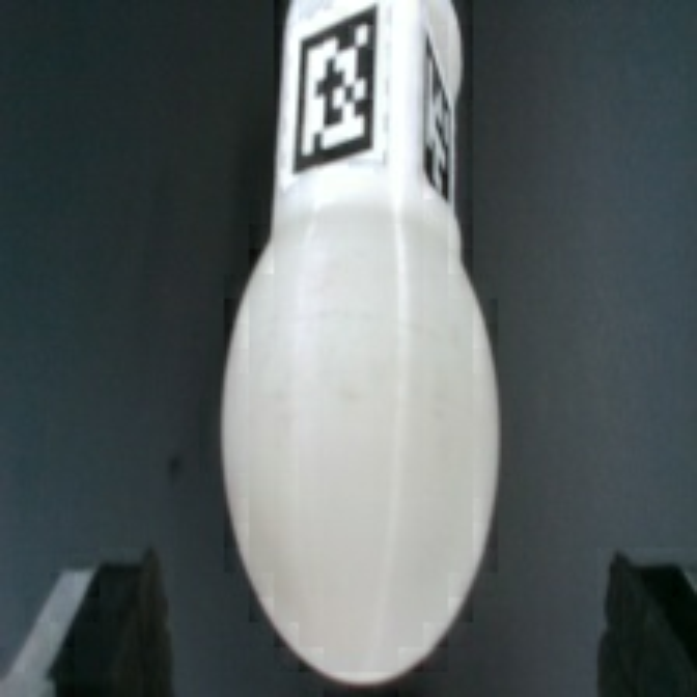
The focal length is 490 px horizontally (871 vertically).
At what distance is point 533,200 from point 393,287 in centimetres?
7.8

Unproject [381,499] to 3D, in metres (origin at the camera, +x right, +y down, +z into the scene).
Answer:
(0.005, 0.015, 0.085)

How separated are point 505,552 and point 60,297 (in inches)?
5.24

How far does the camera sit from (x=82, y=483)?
0.137 m

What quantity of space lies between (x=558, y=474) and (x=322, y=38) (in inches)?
3.64

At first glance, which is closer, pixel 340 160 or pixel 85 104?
pixel 340 160

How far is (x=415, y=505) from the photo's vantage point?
0.086m

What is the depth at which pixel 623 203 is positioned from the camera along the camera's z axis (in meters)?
0.147

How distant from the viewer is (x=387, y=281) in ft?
0.287

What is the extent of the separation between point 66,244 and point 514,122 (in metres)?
0.134

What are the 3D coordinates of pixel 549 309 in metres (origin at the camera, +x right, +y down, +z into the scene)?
(0.057, -0.005, 0.144)

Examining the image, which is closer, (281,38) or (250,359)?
(250,359)

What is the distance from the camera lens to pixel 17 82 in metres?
0.148

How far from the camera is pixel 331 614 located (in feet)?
0.291

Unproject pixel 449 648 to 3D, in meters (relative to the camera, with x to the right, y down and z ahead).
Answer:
(0.026, 0.047, 0.134)

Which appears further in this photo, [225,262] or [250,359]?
[225,262]

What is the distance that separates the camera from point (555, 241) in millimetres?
146

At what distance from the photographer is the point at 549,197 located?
147mm

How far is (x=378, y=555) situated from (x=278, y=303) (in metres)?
0.031

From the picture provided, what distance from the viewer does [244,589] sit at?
0.135m

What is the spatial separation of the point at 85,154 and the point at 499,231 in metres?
0.124
